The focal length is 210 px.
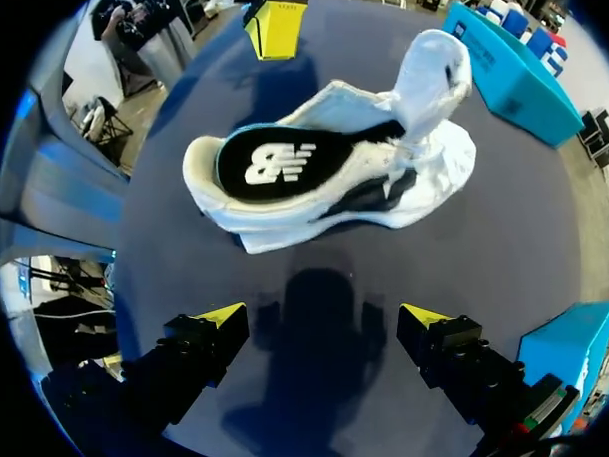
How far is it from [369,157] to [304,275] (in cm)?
13.5

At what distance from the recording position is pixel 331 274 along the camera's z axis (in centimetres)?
20.6

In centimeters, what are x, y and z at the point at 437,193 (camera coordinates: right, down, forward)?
(12.6, -3.4, 17.0)

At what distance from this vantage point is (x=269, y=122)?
25.3cm

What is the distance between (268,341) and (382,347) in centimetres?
12.0

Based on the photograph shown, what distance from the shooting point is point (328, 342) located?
191 millimetres

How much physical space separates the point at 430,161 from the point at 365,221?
0.304ft

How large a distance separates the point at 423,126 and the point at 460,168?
12.0cm

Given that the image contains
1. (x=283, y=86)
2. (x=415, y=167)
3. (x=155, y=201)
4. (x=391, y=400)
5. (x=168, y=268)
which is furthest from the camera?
(x=283, y=86)

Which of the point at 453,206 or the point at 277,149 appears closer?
the point at 277,149

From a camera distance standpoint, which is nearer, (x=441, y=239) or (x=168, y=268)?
(x=441, y=239)

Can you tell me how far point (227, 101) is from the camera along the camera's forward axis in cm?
27.3

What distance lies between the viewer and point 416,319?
0.267ft

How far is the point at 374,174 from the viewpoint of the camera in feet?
0.427

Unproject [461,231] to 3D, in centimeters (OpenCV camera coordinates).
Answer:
(18.6, 0.3, 20.0)

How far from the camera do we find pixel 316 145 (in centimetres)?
16.4

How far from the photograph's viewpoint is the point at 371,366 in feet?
0.591

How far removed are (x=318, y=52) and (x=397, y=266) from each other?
0.383 m

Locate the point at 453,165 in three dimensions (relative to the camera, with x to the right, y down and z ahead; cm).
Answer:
(14.3, -6.3, 16.0)

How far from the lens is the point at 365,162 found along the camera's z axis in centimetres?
11.5

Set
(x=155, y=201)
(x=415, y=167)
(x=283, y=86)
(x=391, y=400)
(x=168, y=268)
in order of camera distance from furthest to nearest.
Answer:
(x=283, y=86) → (x=155, y=201) → (x=168, y=268) → (x=391, y=400) → (x=415, y=167)

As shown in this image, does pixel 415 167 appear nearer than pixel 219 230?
Yes

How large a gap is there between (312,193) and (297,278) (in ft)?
0.351
